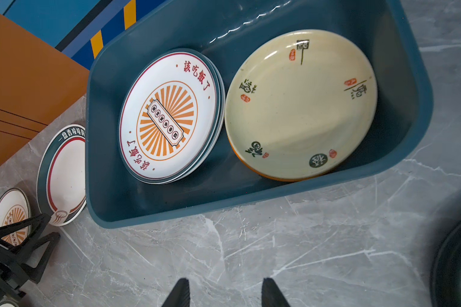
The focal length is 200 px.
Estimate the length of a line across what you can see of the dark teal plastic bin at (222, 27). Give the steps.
Actual size ≈ 35.9 cm
Edge pixels: (86, 124), (422, 63)
Size in pixels = √((422 - 86)² + (124 - 63)²) = 341 px
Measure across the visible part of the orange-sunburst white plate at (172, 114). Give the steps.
Actual size ≈ 17.7 cm
Edge pixels: (138, 178), (204, 56)
Size in pixels = √((204 - 138)² + (178 - 56)²) = 139 px
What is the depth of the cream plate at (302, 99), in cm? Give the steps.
Actual size ≈ 15.1 cm
Edge pixels: (247, 58), (353, 151)
Size in pixels = √((353 - 247)² + (151 - 58)²) = 141 px
Depth = focal length · actual size / size in pixels = 200 · 15.1 / 141 = 21.4 cm
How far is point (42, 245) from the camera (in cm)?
39.9
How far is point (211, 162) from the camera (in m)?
0.271
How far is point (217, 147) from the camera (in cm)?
27.1
